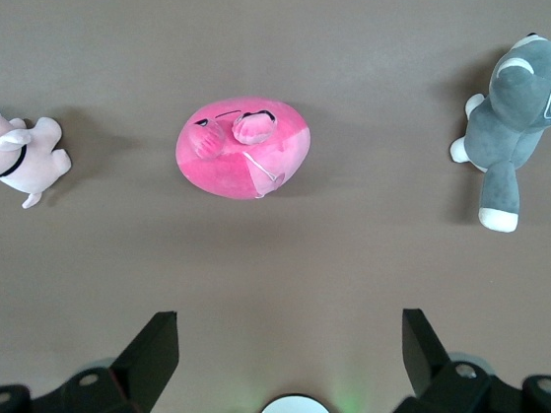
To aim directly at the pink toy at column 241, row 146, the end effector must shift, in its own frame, up.
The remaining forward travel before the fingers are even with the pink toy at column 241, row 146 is 32.0cm.
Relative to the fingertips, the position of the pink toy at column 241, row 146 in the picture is higher.
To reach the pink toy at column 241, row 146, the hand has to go left.
